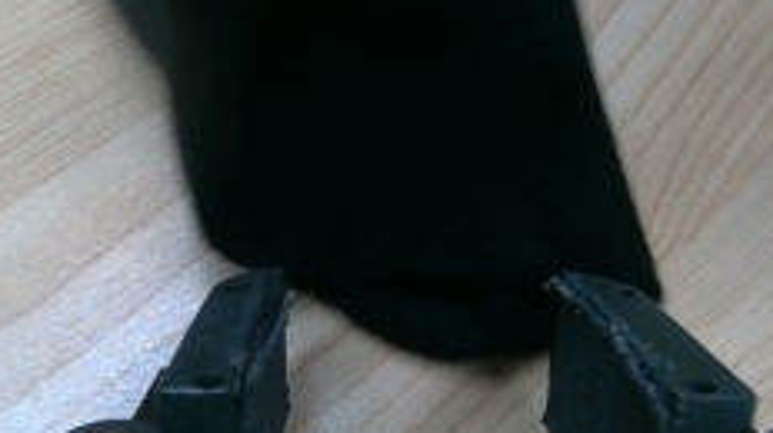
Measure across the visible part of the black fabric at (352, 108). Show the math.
True span ≈ 7.9 cm
Endpoints: (185, 159), (581, 40)
Apparent span = √((581 − 185)² + (159 − 40)²) = 413 px
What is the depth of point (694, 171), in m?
0.135
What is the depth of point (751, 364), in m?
0.117
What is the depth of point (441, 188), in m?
0.114
